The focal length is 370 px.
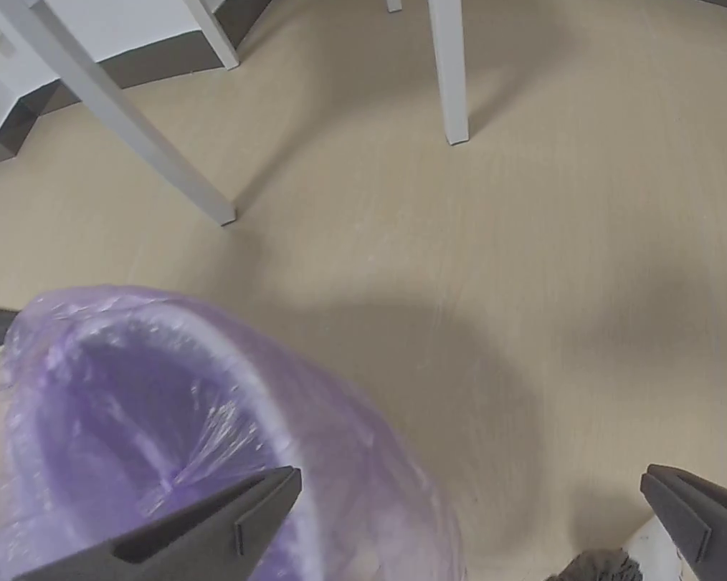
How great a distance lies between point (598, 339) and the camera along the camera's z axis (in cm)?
32.6

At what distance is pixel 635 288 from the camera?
0.329 metres

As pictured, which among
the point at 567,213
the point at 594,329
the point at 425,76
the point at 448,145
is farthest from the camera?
the point at 425,76

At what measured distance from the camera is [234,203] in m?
0.531

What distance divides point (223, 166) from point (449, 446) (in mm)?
507

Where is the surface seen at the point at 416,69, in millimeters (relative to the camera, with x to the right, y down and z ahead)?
(68, -344, 525)

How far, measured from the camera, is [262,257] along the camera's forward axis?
1.585 ft

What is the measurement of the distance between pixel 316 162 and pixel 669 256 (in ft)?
1.540

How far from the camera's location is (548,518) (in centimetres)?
28.9

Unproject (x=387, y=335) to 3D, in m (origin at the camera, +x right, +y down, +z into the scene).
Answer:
(0.025, 0.048, 0.398)

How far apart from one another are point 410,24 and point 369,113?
0.752 ft

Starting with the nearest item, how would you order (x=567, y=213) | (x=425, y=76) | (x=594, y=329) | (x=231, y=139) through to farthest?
(x=594, y=329) → (x=567, y=213) → (x=425, y=76) → (x=231, y=139)

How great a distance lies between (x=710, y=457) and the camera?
248mm

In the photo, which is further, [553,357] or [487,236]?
[487,236]

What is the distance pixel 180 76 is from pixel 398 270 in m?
0.678

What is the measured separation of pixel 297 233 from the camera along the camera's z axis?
47.8 cm

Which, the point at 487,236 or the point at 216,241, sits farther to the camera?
the point at 216,241

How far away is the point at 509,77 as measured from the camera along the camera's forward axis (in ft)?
1.549

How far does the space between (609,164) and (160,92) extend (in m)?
0.853

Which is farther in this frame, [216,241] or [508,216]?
[216,241]

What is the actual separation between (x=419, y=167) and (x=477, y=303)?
19.4 centimetres

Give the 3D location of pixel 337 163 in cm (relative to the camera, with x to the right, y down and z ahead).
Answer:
(-4.0, -17.0, 49.9)

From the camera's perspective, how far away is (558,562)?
0.891 ft
